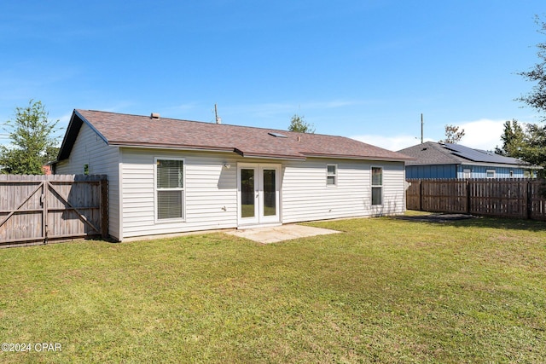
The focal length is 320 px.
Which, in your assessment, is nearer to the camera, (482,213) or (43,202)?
(43,202)

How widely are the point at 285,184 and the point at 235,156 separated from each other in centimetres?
218

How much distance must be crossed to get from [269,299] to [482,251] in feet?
17.6

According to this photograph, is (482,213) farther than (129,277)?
Yes

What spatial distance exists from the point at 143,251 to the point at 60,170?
1141 cm

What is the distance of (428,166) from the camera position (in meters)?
22.6

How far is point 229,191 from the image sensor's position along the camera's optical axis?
10.0m

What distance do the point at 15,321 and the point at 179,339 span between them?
203 cm

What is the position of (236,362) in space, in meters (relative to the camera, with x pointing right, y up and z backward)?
(-0.31, -1.53, -2.70)

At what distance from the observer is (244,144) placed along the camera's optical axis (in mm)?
10711

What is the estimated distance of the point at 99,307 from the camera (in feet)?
13.1

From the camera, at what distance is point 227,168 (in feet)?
32.7

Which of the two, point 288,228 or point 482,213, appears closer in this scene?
point 288,228

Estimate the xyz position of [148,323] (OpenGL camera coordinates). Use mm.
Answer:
(-1379, -1562, -3508)

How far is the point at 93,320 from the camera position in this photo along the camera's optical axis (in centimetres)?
359

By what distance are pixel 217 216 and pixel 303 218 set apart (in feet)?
11.3

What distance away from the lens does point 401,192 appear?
14953 mm

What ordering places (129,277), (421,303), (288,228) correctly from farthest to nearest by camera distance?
(288,228)
(129,277)
(421,303)

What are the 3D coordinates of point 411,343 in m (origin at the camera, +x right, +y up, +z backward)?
(1.30, -1.51, -2.97)

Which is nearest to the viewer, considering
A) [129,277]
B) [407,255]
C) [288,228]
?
[129,277]

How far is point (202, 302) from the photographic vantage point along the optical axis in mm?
4121

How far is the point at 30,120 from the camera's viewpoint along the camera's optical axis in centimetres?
2078

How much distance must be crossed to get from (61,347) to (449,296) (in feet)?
14.7
